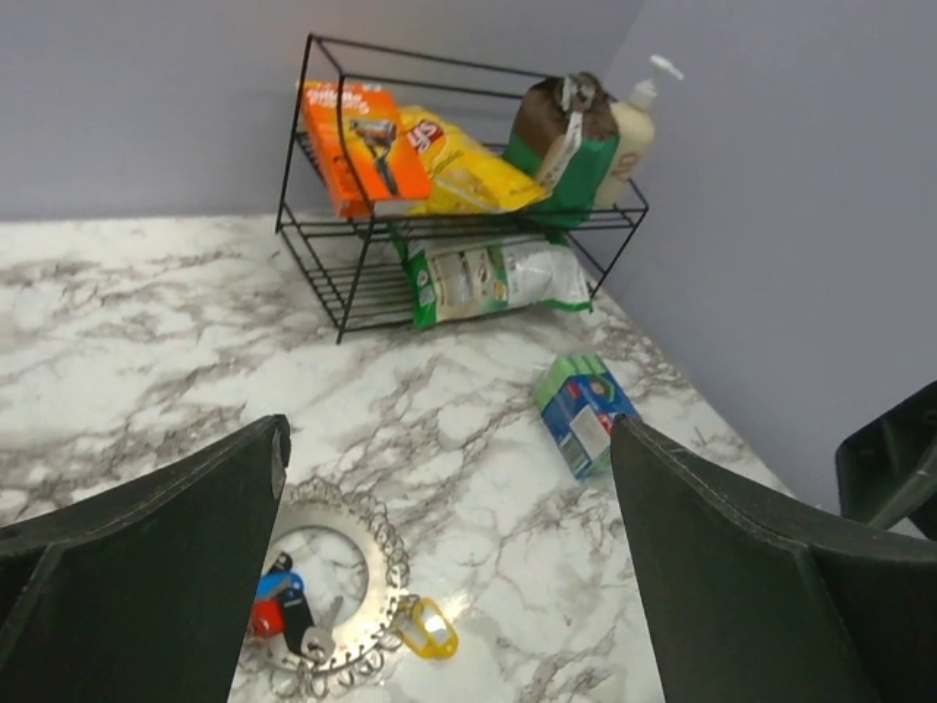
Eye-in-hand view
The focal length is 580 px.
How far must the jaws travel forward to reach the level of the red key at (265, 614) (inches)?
Approximately 1.5 inches
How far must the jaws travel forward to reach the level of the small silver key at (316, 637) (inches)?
Approximately 1.2 inches
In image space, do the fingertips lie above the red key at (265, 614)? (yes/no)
Yes
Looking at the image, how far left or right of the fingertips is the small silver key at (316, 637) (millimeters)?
108 millimeters left
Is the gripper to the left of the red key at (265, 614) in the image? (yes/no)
No
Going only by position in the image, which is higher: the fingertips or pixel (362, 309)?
Pixel (362, 309)
